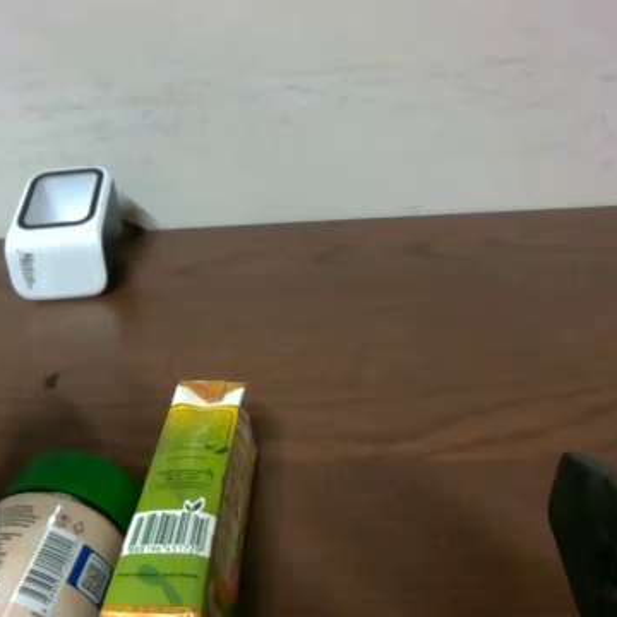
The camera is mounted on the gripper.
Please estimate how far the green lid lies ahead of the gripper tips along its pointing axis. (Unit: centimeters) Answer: approx. 11 centimeters
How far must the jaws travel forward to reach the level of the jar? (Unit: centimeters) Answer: approx. 9 centimeters
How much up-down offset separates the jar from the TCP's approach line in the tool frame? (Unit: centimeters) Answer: 10 centimeters down
